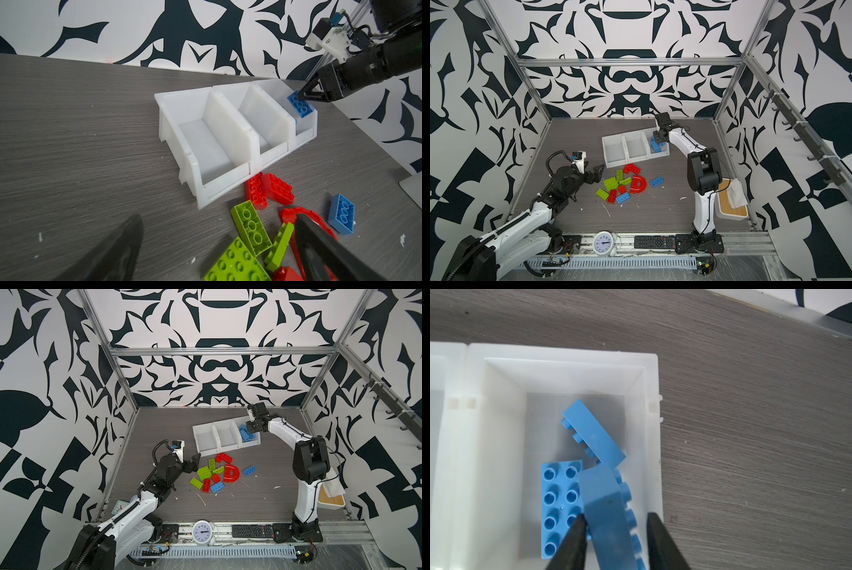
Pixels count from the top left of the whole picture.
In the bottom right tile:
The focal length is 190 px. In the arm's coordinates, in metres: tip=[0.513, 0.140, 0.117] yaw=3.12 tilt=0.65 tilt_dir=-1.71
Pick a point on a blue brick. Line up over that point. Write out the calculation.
Blue brick: pixel (610, 521)
Spot straight below the gripper: (616, 522)
Offset right in the image ≈ -0.003 m
Offset up in the image ≈ 0.004 m
Image right, in the arm's axes = (cos(yaw), sin(yaw)) = (cos(3.12), sin(3.12)) = (-1.000, 0.022)
Image up, in the arm's axes = (-sin(yaw), cos(yaw)) = (-0.022, -1.000)
Move = offset right × image right + offset up × image up = -0.003 × (-1.000, 0.022) + 0.004 × (-0.022, -1.000) = (0.003, -0.004) m
Goal = tip + move = (0.513, 0.140) + (0.003, -0.004) = (0.516, 0.136) m
Distance to move = √(0.003² + (-0.004)²) = 0.005 m
Lined up before the move (within 0.02 m)? 0.005 < 0.02, so yes
